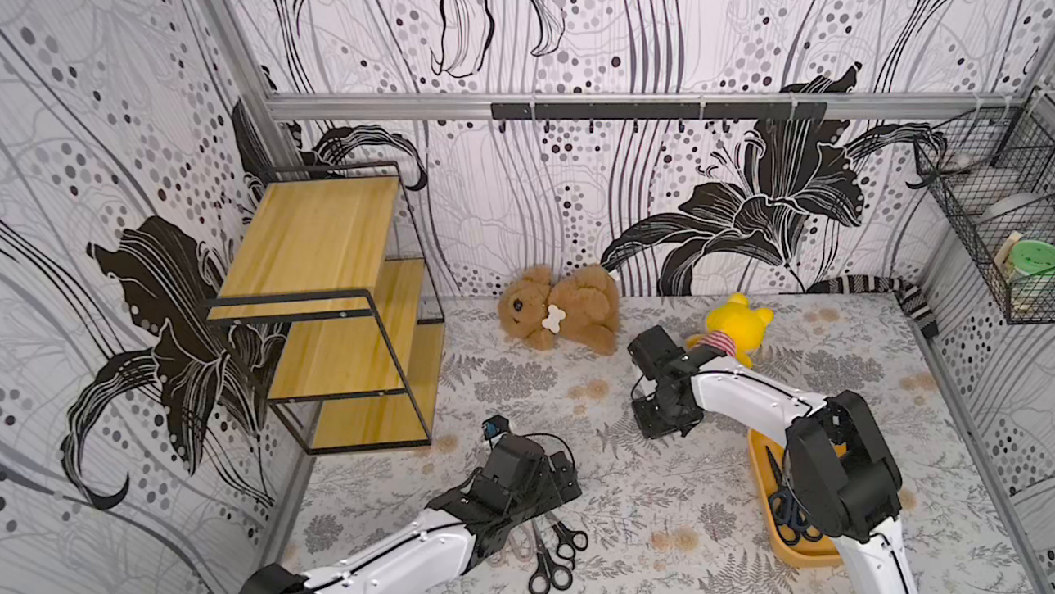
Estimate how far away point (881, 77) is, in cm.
93.3
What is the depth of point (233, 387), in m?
0.893
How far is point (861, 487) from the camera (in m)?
0.604
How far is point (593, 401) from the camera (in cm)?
108.0
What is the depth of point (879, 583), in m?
0.619
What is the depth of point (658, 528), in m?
0.926
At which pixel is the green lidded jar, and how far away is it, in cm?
(1030, 256), 81.2 cm
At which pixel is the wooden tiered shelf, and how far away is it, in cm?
(339, 259), 80.8 cm
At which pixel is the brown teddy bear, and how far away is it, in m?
(582, 311), 1.080 m
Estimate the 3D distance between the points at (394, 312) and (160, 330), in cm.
31.7
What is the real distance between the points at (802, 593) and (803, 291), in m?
0.634
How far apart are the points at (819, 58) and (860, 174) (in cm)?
24.1
